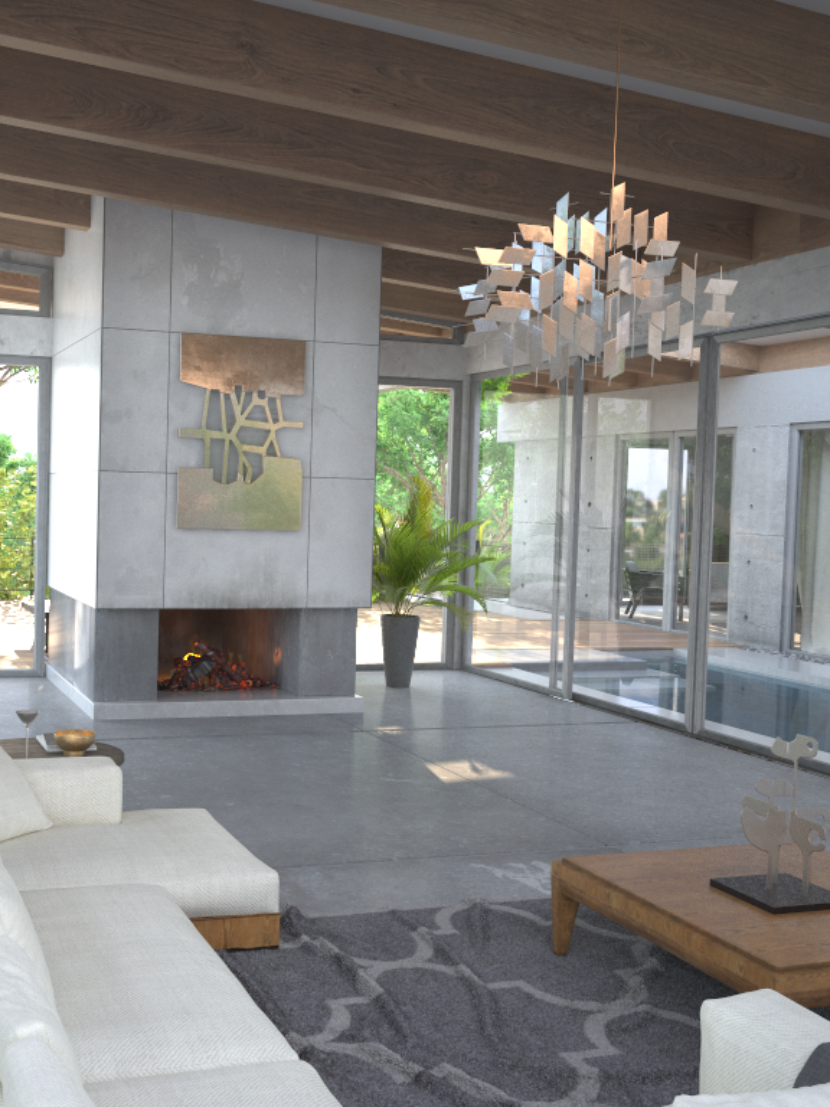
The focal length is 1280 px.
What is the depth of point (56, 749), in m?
5.692
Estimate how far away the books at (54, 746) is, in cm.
570.0
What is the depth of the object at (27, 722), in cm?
529.3
